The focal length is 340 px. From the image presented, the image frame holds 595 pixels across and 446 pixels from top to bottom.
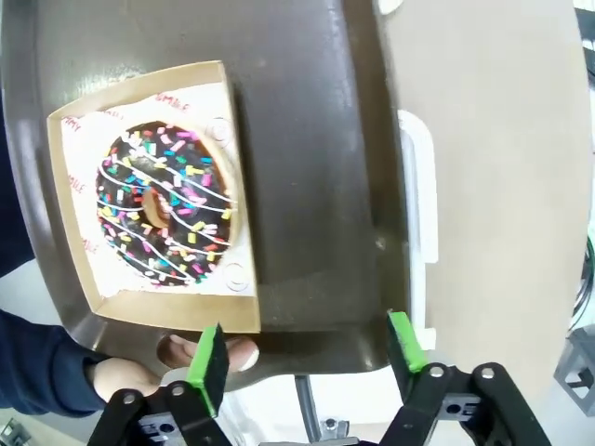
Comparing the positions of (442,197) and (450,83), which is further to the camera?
(442,197)

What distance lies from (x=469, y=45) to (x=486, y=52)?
0.02 metres

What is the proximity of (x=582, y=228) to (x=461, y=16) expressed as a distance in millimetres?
329

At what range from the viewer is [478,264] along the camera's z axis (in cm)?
39.4

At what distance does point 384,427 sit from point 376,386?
122 mm

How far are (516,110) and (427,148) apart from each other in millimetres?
137

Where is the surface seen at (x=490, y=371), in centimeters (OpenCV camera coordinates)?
(6.5, 4.9, 9.3)

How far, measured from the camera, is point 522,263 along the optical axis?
383 millimetres

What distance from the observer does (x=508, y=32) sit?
0.30m

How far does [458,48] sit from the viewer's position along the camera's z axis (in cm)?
31.8

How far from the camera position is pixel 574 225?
0.35 metres

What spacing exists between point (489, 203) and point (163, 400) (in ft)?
1.33

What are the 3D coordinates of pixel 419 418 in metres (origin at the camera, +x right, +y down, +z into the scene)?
(0.034, 0.053, 0.078)

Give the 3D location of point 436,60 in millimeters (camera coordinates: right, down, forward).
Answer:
(160, -189, 328)

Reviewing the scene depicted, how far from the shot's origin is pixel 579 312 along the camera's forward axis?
1.613 ft

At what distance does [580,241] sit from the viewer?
1.171ft

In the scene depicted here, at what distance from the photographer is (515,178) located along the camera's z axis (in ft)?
1.16

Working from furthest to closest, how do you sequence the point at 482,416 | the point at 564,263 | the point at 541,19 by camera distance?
the point at 564,263, the point at 541,19, the point at 482,416

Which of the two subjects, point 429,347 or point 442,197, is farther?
point 429,347

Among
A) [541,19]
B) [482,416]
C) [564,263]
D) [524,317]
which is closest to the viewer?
[482,416]

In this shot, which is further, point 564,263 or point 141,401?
point 564,263

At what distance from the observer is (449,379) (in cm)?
9.3

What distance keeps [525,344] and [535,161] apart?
285 mm
